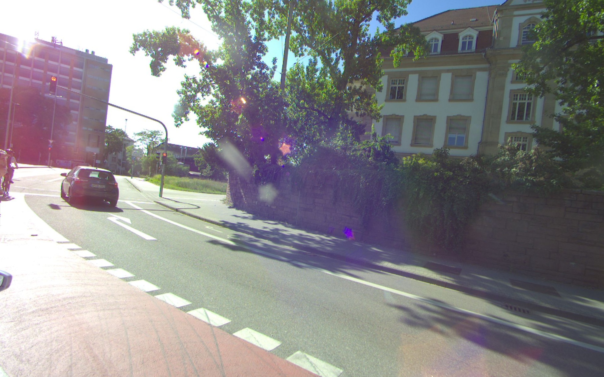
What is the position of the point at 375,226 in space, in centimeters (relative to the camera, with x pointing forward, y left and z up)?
(1105, -258, -102)

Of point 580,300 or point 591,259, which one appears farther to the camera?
point 591,259

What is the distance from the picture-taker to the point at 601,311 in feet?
20.1

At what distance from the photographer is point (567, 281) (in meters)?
8.07

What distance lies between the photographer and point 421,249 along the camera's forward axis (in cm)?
1005

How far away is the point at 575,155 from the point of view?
11.3 m

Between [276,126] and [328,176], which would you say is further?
[276,126]

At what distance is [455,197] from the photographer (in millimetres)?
9186

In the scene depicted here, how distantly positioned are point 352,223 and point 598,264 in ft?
22.4

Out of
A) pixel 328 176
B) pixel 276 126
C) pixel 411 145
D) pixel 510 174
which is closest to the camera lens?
pixel 510 174

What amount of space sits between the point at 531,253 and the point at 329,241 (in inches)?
228

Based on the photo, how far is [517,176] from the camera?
28.3 feet

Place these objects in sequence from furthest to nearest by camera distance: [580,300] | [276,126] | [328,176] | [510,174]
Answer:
[276,126]
[328,176]
[510,174]
[580,300]

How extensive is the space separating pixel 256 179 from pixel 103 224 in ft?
27.8

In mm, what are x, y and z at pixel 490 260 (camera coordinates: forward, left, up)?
(8952, -5406, -1765)

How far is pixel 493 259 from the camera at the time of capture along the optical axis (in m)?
8.92

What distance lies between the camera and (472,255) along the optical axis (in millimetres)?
9218

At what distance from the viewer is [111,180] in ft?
42.7

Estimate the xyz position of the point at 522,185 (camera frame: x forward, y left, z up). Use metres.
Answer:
(8.70, -6.14, 0.32)

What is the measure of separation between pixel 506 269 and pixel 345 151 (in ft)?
22.4

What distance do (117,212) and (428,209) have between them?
11.2m

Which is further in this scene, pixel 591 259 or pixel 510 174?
pixel 510 174

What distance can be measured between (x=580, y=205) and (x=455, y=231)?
9.73 feet
